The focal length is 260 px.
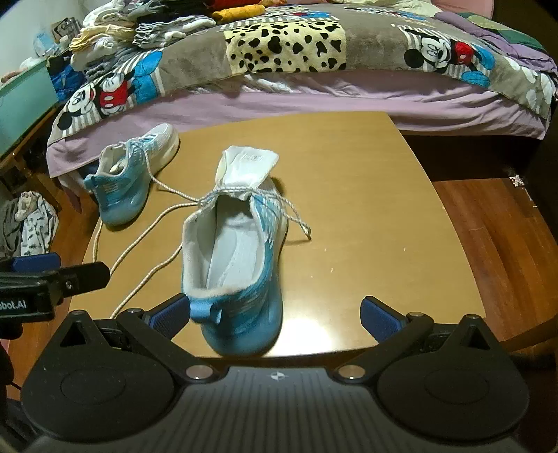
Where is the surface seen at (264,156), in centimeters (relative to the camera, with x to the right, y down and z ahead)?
(-1.7, -11.2, 35.9)

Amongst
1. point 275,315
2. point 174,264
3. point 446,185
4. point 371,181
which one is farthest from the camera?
point 446,185

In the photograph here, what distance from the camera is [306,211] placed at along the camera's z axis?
1.261 feet

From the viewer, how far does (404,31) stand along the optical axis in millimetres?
466

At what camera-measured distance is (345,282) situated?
0.31 metres

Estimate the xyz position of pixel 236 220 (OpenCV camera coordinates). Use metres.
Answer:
(-0.053, -0.020, 0.348)

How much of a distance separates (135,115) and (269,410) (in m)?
0.74

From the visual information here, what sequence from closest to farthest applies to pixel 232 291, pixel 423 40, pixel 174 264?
pixel 232 291 → pixel 174 264 → pixel 423 40

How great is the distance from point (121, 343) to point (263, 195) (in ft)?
0.87

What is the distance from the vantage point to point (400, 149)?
1.472 feet

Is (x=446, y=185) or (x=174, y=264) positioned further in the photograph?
(x=446, y=185)

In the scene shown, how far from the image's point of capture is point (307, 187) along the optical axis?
0.41 metres

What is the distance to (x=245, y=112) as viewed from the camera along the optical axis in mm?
594

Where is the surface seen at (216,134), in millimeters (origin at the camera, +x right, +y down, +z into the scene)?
(-132, -226, 541)

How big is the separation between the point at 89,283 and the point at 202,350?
0.604ft

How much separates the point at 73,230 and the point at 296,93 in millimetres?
1054

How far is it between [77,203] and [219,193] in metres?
0.69

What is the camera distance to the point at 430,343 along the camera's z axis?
2.92 inches

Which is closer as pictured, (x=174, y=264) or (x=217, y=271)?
(x=217, y=271)

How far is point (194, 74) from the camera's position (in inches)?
20.45

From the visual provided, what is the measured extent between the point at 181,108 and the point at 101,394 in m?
0.68

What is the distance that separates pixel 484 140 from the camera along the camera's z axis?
0.69 m

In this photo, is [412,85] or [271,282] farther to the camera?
[412,85]
